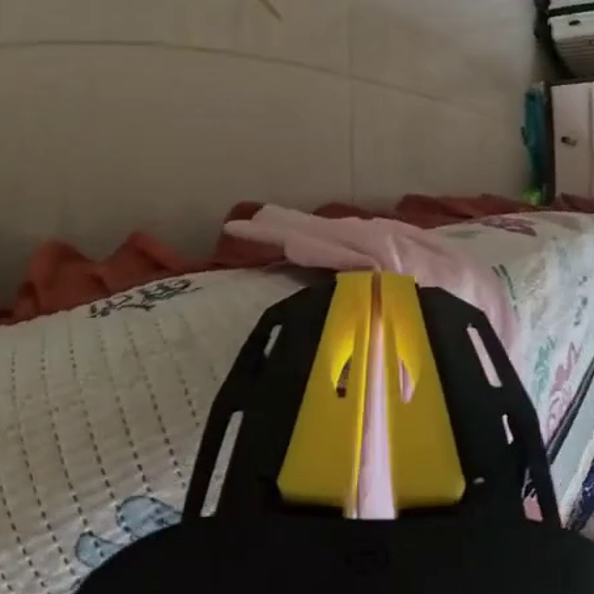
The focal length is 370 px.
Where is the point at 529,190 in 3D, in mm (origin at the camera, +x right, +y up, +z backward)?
(1093, 506, -1461)

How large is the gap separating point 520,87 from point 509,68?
0.131 m

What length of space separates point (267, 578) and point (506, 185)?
64.53 inches

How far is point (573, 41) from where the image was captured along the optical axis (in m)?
1.183

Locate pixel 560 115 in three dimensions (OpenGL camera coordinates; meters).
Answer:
(1.165, 0.825, -1.239)

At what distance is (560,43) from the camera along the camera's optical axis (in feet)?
4.104

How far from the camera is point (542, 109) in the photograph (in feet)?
4.325

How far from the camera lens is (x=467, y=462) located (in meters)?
0.063

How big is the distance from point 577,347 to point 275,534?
81.9cm

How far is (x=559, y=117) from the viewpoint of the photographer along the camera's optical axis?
124.5 cm

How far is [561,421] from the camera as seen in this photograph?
63.4cm

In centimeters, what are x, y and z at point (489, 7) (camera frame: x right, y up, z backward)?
(72.8, 118.6, -105.3)

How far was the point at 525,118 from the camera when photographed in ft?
4.437

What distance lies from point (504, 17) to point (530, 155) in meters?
0.673

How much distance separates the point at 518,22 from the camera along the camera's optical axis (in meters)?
1.195

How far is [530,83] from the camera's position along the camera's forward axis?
133.5 cm
